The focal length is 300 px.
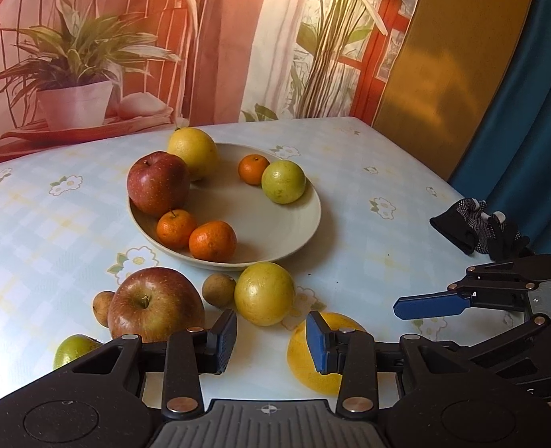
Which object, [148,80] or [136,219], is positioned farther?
[148,80]

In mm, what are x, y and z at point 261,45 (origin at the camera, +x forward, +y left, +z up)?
(506, 25, 347)

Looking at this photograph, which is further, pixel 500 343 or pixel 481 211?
pixel 481 211

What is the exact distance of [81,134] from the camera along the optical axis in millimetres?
437

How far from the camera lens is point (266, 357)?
0.672 feet

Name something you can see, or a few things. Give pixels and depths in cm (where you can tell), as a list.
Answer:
- pale plate [300,231]: 29.5 cm
- black glove [474,224]: 37.3 cm
- yellow-green citrus [264,293]: 20.0 cm
- green citrus [283,180]: 30.5 cm
- red apple [158,182]: 23.7 cm
- large yellow citrus [304,360]

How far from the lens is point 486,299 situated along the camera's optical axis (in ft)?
0.555

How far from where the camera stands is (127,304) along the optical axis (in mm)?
156

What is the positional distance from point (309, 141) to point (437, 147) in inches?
19.83

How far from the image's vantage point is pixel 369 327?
241mm

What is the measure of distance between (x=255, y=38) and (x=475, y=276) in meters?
0.527

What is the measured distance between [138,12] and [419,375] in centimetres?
53.8

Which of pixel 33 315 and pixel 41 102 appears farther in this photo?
pixel 41 102

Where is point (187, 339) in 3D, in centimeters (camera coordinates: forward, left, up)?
(9.1, 2.9, -3.8)

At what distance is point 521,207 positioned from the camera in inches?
21.85

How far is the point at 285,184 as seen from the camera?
0.305 meters

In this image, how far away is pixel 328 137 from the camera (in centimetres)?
51.8

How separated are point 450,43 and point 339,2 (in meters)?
0.324
